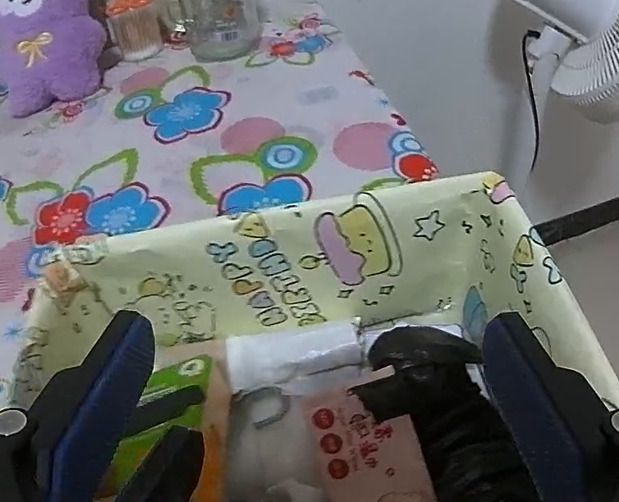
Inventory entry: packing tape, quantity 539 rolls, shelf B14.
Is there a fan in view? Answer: Yes, part of a white fan is visible at the top right.
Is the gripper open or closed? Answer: The gripper is open, with its jaws spread apart.
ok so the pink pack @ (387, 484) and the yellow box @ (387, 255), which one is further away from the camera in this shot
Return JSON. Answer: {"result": "yellow box"}
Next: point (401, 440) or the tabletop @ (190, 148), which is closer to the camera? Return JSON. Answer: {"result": "point (401, 440)"}
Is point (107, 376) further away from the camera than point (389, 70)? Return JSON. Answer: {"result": false}
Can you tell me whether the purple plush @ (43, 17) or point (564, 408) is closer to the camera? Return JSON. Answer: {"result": "point (564, 408)"}
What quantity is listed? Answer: The listed quantity is 539 rolls.
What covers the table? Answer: The table is covered with a colourful floral-patterned cloth.
